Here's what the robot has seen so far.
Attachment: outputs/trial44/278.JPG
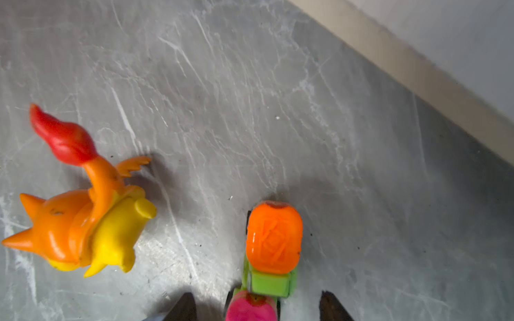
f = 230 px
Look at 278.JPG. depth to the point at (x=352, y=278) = 133 millimetres.
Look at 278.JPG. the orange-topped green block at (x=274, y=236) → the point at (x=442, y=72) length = 81 millimetres.
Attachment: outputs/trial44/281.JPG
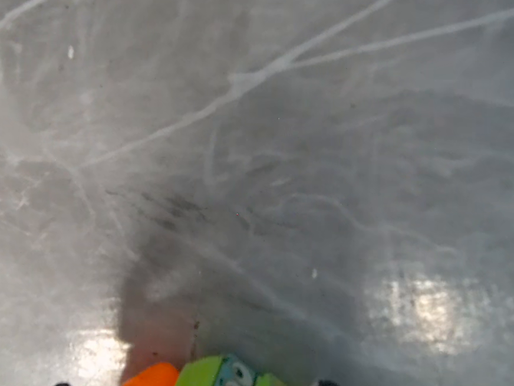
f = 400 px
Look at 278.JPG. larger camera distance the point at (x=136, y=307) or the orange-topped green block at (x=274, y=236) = The point at (x=136, y=307).
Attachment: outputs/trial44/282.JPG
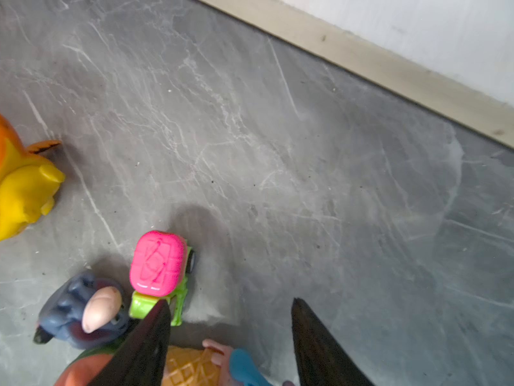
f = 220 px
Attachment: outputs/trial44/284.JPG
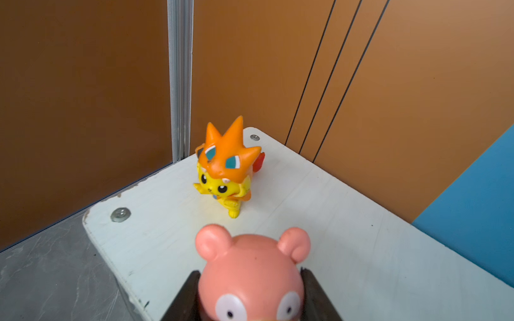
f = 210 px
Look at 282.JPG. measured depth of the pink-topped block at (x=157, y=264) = 102 millimetres.
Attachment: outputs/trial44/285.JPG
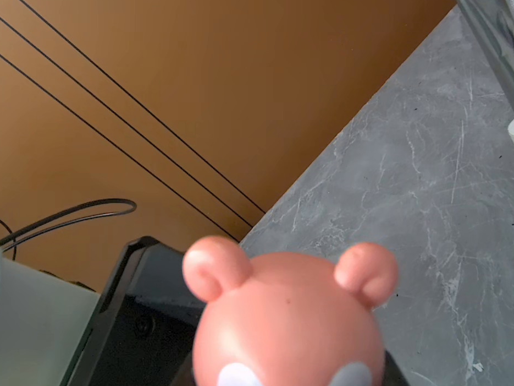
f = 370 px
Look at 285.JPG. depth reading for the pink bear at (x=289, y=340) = 68 millimetres.
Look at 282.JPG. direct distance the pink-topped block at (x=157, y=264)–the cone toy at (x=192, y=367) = 53 millimetres.
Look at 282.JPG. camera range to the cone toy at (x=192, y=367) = 110 millimetres.
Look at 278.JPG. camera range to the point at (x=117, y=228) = 104 millimetres.
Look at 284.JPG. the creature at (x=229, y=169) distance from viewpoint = 130 millimetres.
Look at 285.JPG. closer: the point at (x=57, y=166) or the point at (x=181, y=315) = The point at (x=181, y=315).
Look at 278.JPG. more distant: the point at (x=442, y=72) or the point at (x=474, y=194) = The point at (x=474, y=194).
